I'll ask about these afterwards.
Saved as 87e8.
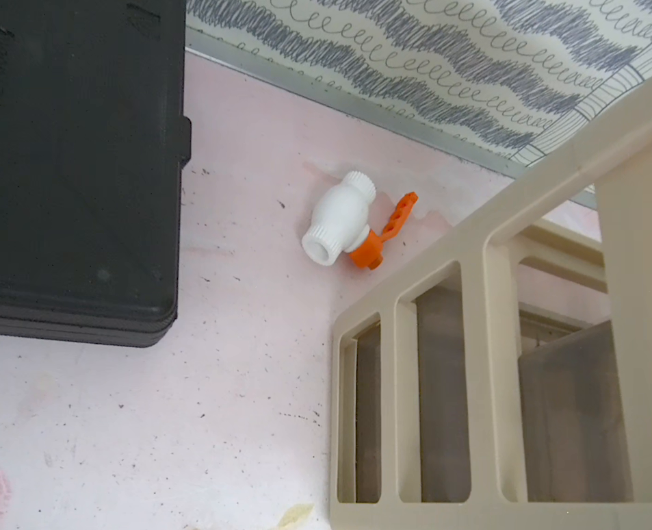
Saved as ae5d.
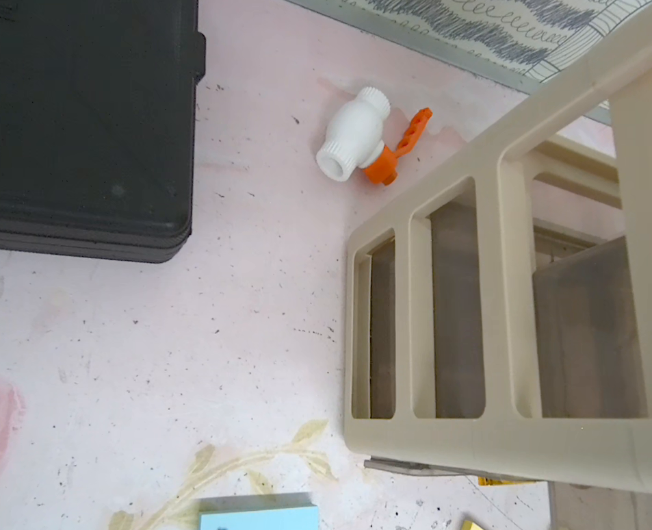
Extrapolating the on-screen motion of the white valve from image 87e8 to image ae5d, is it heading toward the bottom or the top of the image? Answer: the top
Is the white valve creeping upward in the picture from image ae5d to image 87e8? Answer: no
